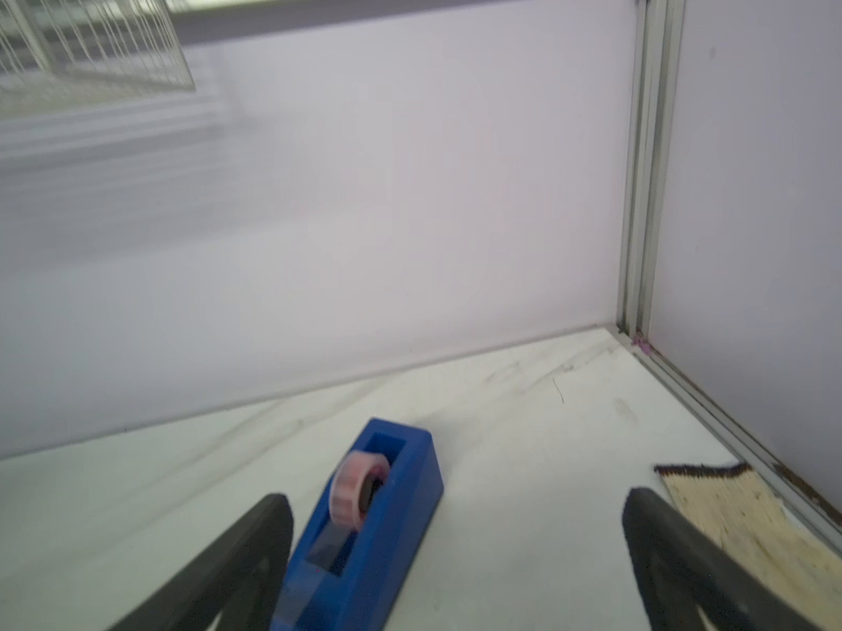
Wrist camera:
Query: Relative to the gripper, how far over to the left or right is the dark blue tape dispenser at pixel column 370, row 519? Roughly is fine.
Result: Seen from the wrist camera, the dark blue tape dispenser at pixel column 370, row 519 is offset from the fingertips by 5 centimeters to the left.
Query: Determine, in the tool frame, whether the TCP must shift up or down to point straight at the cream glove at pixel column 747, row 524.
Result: To aim directly at the cream glove at pixel column 747, row 524, the end effector must shift, in its own frame, down.
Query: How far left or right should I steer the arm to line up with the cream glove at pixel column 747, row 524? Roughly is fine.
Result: In the left-right direction, the cream glove at pixel column 747, row 524 is displaced from the claw by 21 centimeters to the right.
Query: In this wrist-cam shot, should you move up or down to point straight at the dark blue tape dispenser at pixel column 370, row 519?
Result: Seen from the hand camera, aiming at the dark blue tape dispenser at pixel column 370, row 519 calls for a shift down.
